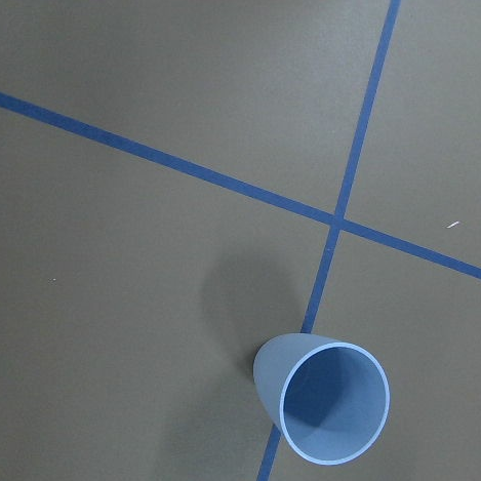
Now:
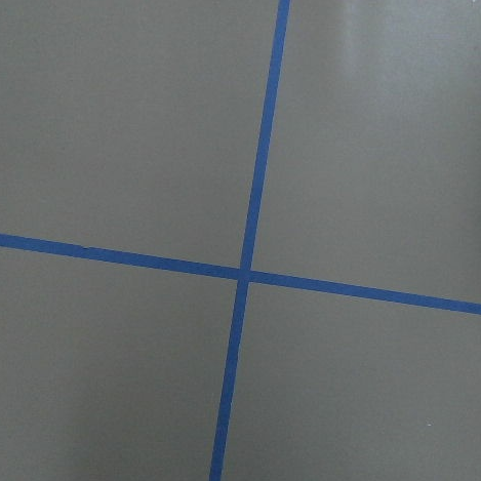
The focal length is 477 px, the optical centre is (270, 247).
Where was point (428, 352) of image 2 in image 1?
[67, 189]
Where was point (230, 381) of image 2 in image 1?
out of view
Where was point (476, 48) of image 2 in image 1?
out of view
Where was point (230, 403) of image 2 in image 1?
out of view
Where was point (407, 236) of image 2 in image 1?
[65, 41]
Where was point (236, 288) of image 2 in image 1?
out of view
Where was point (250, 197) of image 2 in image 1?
out of view
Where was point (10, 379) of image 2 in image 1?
out of view
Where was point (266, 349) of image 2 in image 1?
out of view
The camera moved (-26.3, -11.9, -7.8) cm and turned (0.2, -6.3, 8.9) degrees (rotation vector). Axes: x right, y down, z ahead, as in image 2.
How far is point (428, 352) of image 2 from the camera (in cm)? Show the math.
Same point in image 1: (67, 189)
Lens distortion: small
Without the rotation = (67, 189) rotated by (-0.2, 6.3, -8.9) degrees = (120, 220)
Parallax in x = 120 − 428 = -308 px
Pixels from centre = 120 − 270 = -150 px
Depth = (focal length × move right − pixels from centre × move ahead) / parallax = (477 × (-26.3) − (-150) × (-7.8)) / (-308) = (-12545.1 − 1170) / (-308) = -13715.1 / (-308) = 44.5 cm
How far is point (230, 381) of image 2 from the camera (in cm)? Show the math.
Same point in image 1: out of view, so can't triangulate
Depth ≈ 40.8 cm
